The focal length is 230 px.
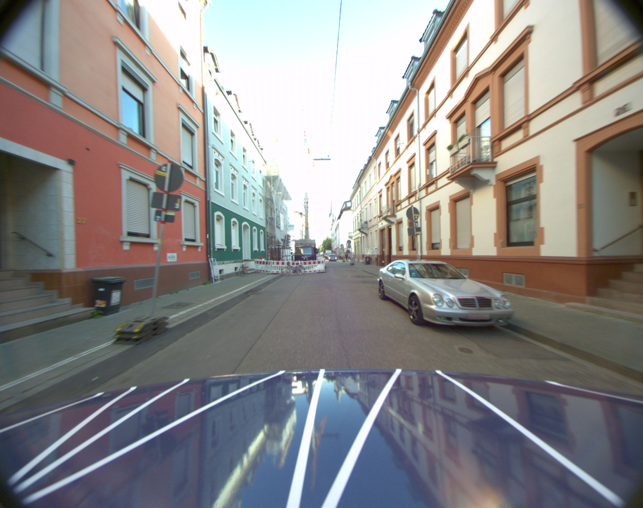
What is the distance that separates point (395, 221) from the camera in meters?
18.3

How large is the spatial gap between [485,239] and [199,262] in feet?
40.0

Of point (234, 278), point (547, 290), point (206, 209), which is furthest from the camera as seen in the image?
point (234, 278)

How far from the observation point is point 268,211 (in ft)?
78.1

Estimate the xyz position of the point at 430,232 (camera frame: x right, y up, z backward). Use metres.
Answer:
(6.15, 1.39, -12.84)

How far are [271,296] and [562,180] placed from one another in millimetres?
9763

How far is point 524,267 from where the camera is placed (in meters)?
6.72

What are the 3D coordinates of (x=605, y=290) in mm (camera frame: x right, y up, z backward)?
(6438, -774, -5133)

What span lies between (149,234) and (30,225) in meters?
2.84

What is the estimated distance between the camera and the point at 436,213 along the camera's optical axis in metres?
12.3

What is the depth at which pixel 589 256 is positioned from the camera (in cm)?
518

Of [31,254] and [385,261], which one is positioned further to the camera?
[385,261]

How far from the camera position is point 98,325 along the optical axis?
17.1 feet

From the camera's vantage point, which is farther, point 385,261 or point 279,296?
point 385,261

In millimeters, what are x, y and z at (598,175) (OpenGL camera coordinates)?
(6325, 1852, -5171)

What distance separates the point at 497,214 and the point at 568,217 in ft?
7.57

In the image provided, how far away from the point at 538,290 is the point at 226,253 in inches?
558

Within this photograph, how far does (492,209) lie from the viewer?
316 inches

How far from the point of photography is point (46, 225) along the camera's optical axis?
495cm

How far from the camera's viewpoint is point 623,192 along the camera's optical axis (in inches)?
204

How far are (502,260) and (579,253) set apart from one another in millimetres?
2289

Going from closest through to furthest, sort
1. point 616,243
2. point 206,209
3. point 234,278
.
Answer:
1. point 616,243
2. point 206,209
3. point 234,278

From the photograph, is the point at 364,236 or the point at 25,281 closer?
the point at 25,281
